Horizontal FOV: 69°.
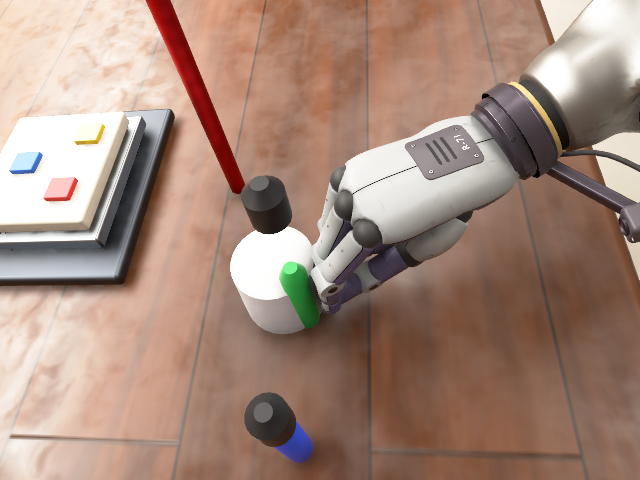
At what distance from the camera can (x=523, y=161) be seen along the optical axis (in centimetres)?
28.3

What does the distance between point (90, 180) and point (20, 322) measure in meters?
0.142

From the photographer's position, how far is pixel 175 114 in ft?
1.775

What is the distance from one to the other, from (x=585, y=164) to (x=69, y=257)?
488 mm

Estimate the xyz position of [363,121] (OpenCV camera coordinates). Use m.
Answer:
(0.047, -0.127, 0.498)

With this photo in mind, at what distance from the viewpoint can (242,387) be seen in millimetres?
360

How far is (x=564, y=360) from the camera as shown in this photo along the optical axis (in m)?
0.341

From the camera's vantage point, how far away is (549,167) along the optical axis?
29.0 centimetres

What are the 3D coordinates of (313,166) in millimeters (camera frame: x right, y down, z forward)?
(-7, -75, 472)

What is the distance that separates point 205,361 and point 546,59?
323 millimetres

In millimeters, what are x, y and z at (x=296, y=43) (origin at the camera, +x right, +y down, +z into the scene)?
(-30, -248, 585)

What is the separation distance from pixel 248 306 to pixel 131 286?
133 mm

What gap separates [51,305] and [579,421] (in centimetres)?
44.0

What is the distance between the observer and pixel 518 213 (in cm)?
41.3

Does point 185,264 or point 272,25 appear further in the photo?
point 272,25

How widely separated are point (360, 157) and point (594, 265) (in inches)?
8.87

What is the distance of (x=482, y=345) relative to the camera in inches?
13.95

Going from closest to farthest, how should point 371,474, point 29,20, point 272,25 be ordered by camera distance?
point 371,474 < point 272,25 < point 29,20

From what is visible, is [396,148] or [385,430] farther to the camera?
[385,430]

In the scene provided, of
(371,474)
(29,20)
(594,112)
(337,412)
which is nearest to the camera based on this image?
(594,112)

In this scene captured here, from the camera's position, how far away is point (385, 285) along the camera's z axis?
0.391 m

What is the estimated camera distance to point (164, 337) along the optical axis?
390 mm

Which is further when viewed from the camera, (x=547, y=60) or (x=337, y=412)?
(x=337, y=412)
